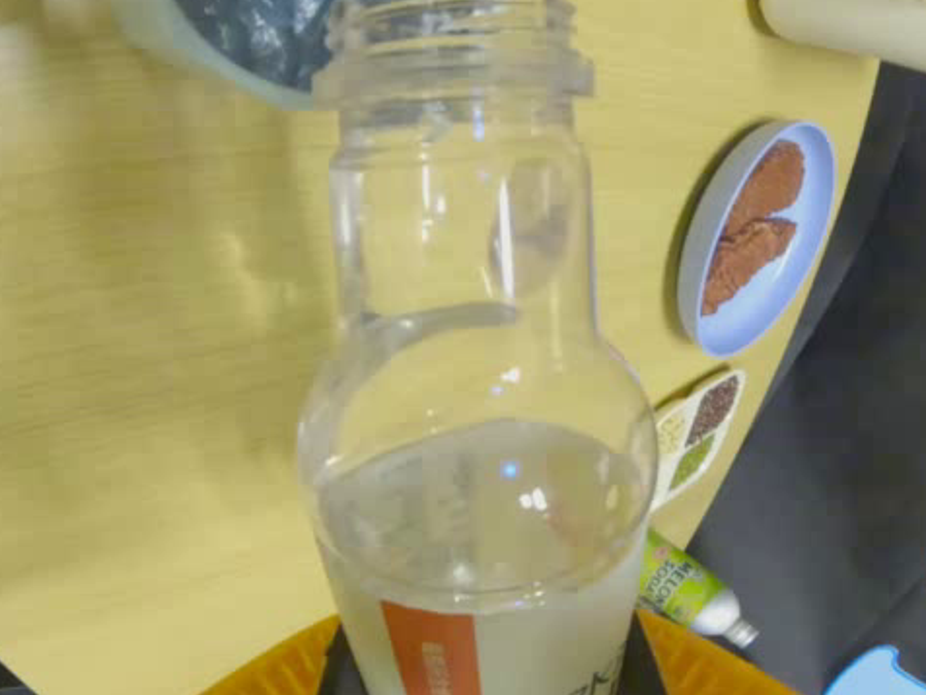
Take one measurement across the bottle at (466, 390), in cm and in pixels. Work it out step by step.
Physical span: about 5.1 cm
Endpoints: (312, 390), (641, 390)
Span in the image = 641 - 312 = 329 px
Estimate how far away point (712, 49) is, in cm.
32.5
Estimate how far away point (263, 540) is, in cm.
31.1
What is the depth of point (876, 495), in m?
0.724
